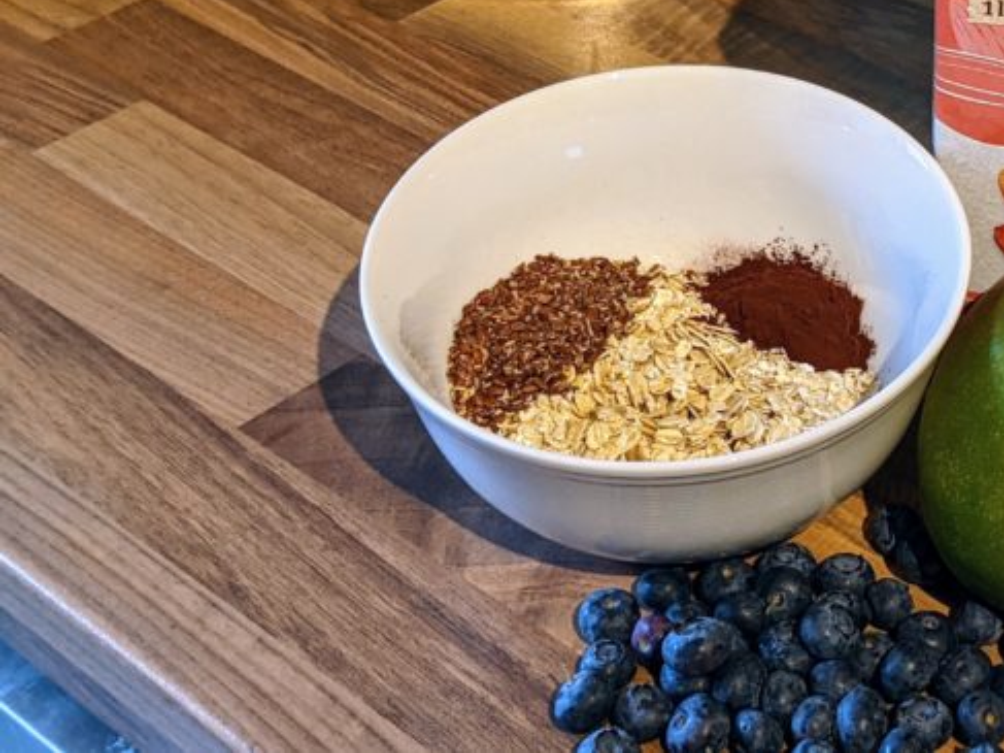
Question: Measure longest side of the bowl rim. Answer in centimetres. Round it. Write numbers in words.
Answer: fourteen centimetres

